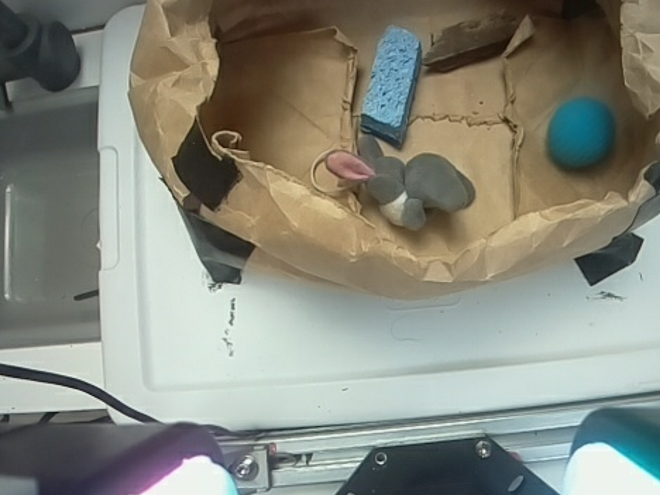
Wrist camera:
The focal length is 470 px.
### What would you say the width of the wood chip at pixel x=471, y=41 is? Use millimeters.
26 millimeters

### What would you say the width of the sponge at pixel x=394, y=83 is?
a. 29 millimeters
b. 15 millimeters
a

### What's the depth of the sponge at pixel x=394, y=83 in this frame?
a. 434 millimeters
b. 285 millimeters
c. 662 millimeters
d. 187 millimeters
b

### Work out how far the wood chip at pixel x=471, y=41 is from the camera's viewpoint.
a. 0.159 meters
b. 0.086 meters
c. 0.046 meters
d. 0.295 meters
d

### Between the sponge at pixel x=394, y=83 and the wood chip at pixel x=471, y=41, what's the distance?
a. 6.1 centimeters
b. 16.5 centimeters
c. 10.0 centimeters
a

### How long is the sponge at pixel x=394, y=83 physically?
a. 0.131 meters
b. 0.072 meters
b

